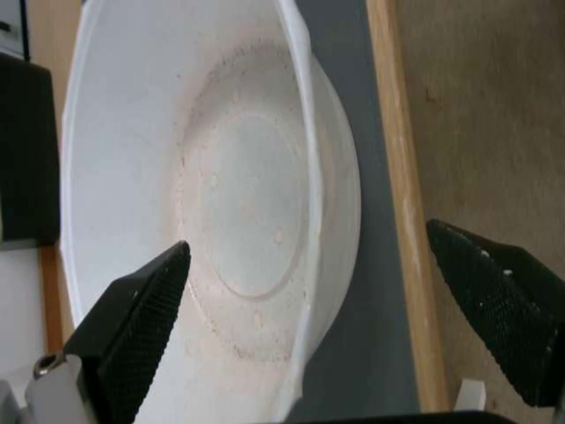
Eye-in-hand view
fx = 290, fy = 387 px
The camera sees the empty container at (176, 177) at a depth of 11 inches.
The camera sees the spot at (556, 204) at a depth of 26 inches.
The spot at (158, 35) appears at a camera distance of 9 inches.
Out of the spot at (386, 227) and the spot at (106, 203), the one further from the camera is the spot at (106, 203).
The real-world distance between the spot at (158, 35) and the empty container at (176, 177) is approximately 4 inches.
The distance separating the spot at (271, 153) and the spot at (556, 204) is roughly 31 inches.
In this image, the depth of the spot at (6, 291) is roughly 20 inches.
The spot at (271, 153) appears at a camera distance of 9 inches.
